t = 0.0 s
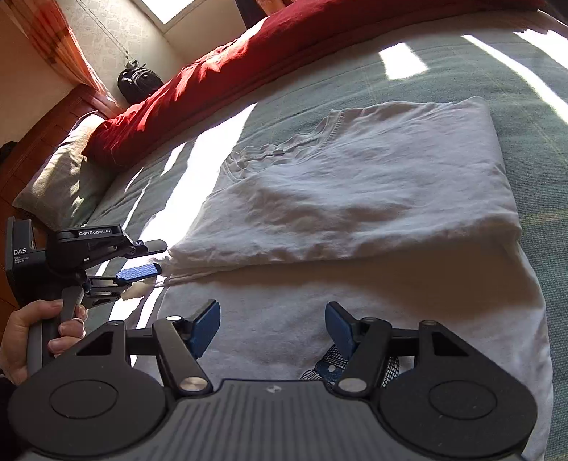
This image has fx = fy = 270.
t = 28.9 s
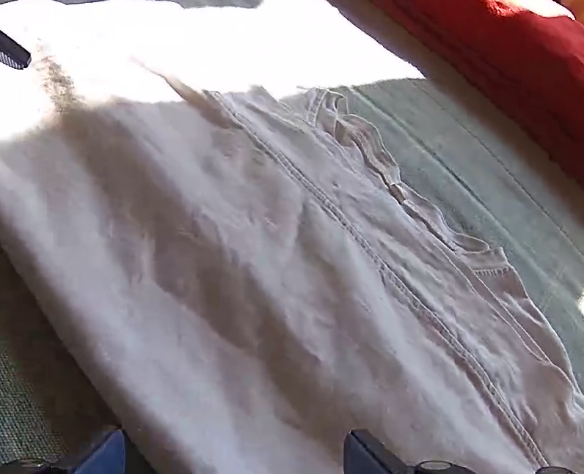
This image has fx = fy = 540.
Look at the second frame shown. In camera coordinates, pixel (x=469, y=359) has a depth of 0.284 m.
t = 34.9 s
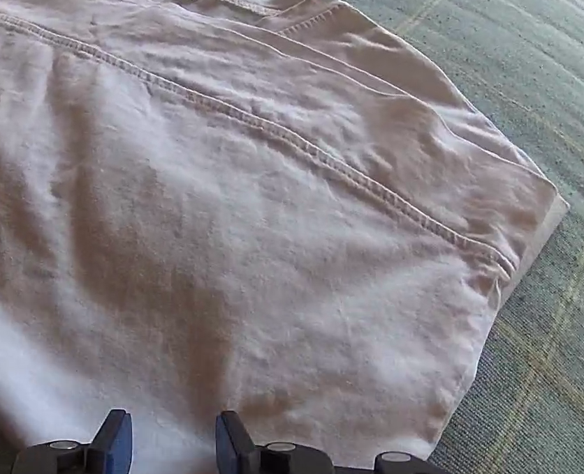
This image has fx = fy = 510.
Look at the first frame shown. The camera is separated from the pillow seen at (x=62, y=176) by 0.871 m.
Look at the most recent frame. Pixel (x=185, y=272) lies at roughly 0.198 m from the camera.
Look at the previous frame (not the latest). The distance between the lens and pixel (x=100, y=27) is 0.354 m.
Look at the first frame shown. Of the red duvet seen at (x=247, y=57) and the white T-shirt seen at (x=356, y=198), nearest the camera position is the white T-shirt.
